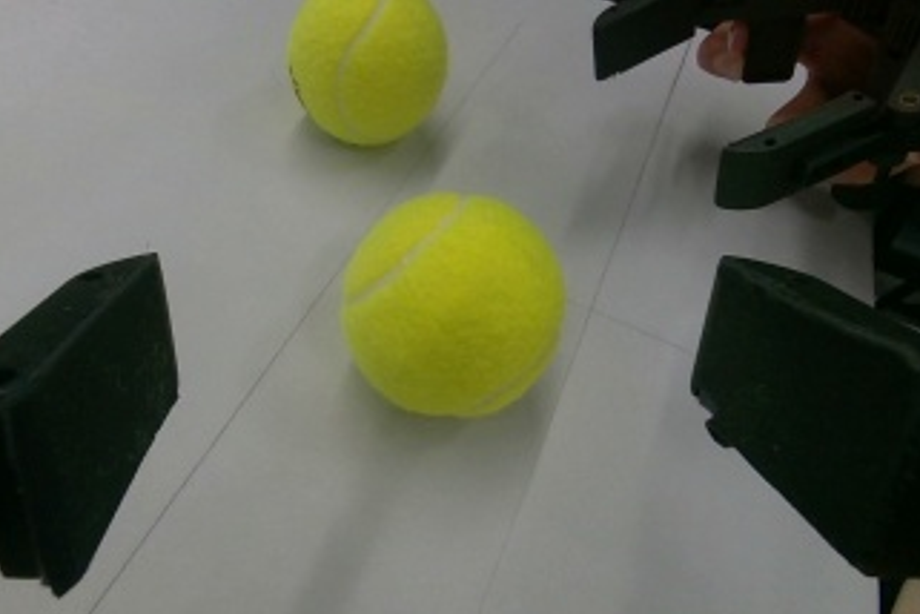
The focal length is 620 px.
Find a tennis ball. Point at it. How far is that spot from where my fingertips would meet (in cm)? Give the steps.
Where the fingertips would meet: pixel (422, 314), depth ≈ 10.8 cm
Tennis ball: pixel (451, 311), depth ≈ 15.8 cm
Forward = object depth − fingertip depth = 15.8 − 10.8 = 5.0 cm
Right of the fingertips ≈ 1.0 cm
Down from the fingertips ≈ -0.3 cm
Total distance = √(forward² + right² + down²) = √(5.0² + 1.0² + (-0.3)²) = 5.1 cm
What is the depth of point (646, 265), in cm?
25.9
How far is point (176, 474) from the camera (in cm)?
18.2
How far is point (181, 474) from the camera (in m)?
0.18
